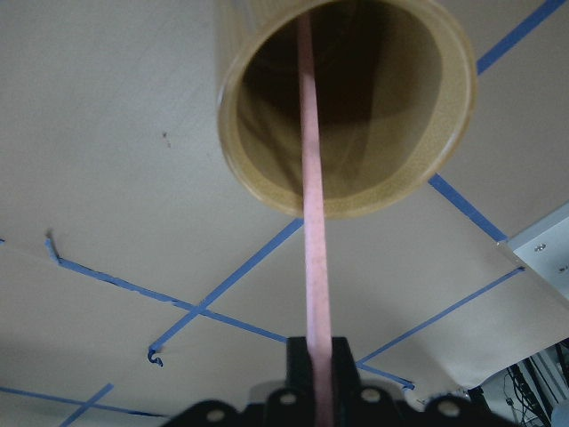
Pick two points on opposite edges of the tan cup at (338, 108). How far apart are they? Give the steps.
Physical size ≈ 7.9 cm
Endpoints: (219, 108), (472, 108)
Size in pixels = 472 - 219 = 253 px
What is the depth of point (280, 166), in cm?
16.1
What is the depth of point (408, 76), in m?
0.16
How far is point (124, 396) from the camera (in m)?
0.51
